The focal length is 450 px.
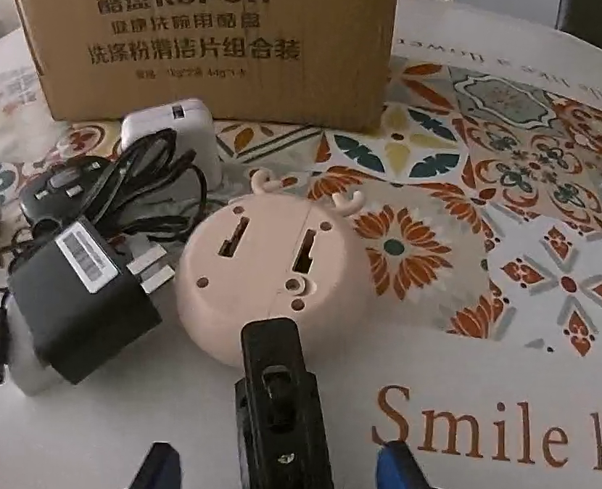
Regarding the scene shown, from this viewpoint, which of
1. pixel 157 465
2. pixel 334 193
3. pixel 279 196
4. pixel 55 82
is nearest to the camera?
pixel 157 465

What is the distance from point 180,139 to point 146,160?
1.9 centimetres

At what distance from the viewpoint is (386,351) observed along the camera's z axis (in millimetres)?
165

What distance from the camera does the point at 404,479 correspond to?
89mm

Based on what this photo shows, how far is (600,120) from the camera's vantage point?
331 mm

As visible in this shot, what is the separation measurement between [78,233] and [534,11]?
113.9 cm

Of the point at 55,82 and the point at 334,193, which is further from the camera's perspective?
the point at 55,82

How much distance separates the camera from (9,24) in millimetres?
1524

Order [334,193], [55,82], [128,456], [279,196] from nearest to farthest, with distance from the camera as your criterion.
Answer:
[128,456] < [279,196] < [334,193] < [55,82]

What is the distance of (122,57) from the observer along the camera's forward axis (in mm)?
248

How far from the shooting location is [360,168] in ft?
0.807

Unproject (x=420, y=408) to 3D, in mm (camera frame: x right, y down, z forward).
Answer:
(44, 57, 148)

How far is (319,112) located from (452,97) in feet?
0.417

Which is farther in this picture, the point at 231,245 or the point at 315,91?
the point at 315,91

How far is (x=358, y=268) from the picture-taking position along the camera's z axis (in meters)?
0.151

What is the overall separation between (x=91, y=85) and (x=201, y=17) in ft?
0.316

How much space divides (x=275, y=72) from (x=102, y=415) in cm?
19.7

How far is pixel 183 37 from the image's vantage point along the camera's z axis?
234 mm

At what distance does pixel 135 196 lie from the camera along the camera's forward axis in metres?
0.191

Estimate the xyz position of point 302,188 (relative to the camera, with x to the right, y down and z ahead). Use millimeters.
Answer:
(1, -29, 233)

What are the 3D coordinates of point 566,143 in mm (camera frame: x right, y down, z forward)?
(196, -85, 288)

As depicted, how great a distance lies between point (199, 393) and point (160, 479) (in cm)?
5.9
